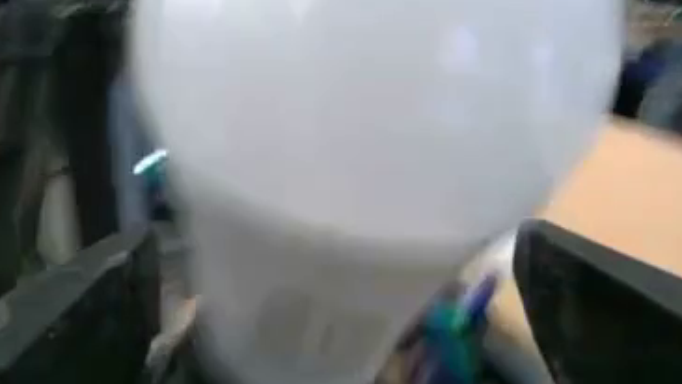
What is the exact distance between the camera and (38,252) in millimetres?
292

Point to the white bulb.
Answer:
[369,79]

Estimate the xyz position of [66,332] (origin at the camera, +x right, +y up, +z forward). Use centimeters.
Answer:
(-3.1, -1.6, 6.6)

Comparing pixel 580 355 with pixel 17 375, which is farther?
pixel 580 355

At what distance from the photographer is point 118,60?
0.413 metres

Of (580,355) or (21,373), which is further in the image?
(580,355)

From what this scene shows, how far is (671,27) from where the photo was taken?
9.418ft

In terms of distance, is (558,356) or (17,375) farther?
(558,356)

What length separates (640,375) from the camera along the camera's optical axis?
0.266ft

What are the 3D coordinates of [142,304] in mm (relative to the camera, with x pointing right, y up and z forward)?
(-30, -17, 91)

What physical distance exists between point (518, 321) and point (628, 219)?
33.0cm

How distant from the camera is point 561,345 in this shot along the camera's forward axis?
9.7 cm

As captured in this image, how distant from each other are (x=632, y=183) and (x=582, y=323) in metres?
1.016

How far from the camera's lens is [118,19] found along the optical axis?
40.2 centimetres

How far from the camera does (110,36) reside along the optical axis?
40.2 centimetres

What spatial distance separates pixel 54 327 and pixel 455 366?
594 mm

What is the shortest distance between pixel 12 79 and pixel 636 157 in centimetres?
106.2

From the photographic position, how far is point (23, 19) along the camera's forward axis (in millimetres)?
356
